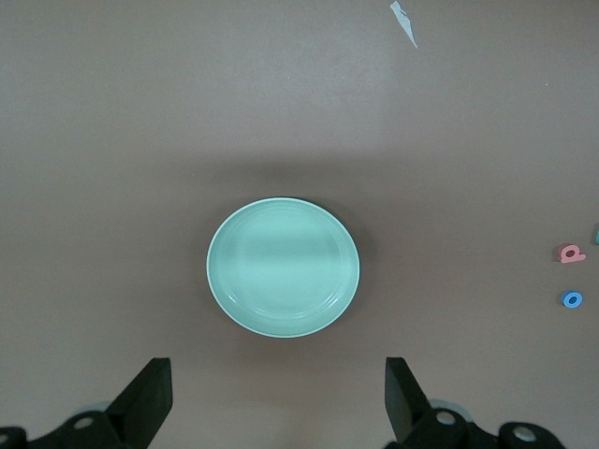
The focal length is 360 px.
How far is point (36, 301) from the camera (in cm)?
51.5
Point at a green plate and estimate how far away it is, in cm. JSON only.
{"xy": [284, 262], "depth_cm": 48.7}
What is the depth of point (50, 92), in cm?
42.9
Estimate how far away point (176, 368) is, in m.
0.548
